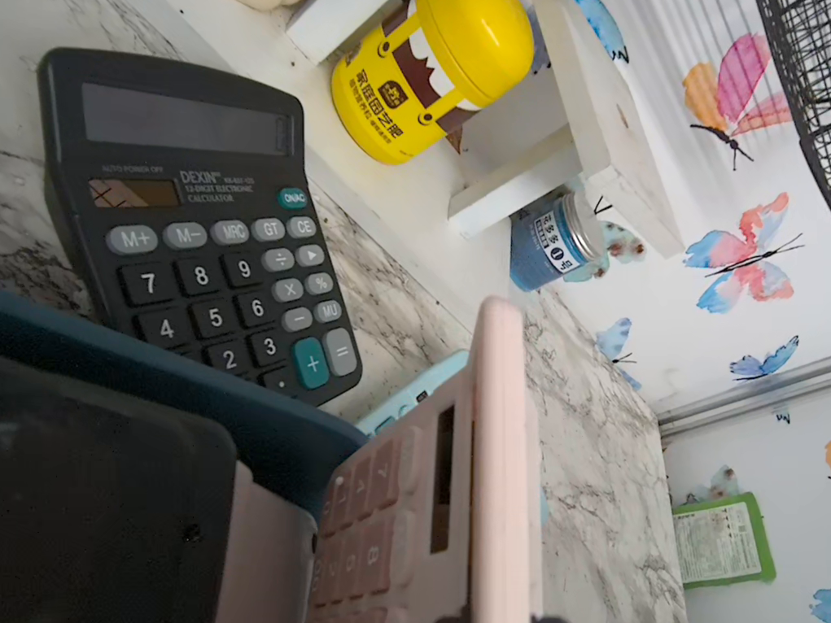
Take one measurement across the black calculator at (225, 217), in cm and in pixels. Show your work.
True span ~ 11.1 cm
Edges: (69, 254), (310, 198)
Apparent span = sqrt((310 - 69)**2 + (254 - 198)**2) = 247 px
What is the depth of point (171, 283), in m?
0.213
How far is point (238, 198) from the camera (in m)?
0.249
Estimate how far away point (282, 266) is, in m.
0.262
